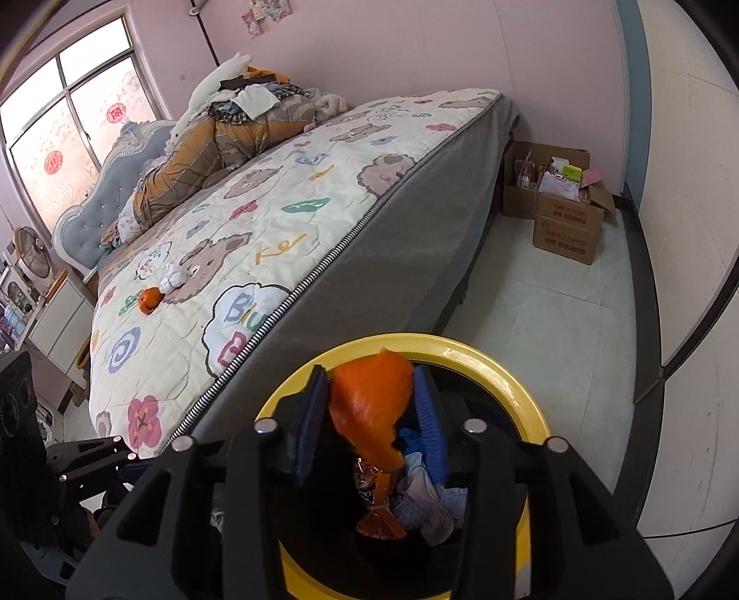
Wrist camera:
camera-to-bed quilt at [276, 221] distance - 480 millimeters
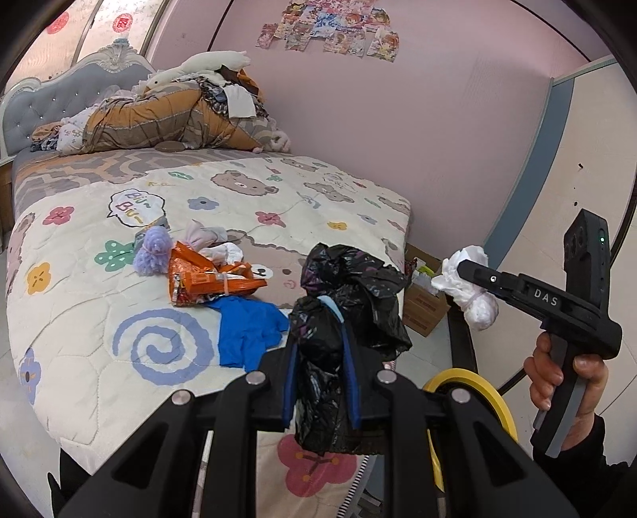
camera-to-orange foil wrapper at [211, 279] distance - 280 millimeters
